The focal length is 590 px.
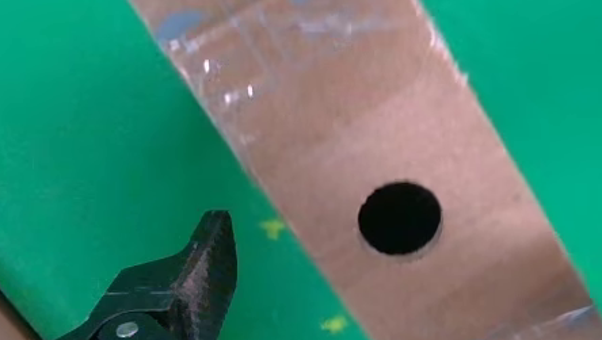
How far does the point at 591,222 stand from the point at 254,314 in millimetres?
247

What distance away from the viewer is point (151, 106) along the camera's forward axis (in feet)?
1.198

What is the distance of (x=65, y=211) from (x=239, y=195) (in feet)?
0.334

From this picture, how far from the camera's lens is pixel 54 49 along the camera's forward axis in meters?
0.357

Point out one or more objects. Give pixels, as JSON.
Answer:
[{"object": "cardboard box", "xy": [351, 136]}]

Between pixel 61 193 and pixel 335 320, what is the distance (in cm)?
19.0

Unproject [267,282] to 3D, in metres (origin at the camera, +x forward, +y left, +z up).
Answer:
(0.392, 0.021, -0.074)

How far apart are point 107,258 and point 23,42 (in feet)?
0.435

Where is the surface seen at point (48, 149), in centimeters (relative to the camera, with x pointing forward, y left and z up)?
(36.7, 14.5, 1.1)

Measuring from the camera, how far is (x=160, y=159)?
0.371 m

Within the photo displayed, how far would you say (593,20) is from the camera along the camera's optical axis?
37.5 centimetres

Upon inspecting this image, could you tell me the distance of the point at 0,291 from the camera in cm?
39.5

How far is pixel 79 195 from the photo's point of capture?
0.372 metres

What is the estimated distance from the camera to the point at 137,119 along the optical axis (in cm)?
36.6

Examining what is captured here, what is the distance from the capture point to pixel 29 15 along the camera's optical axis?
353 mm
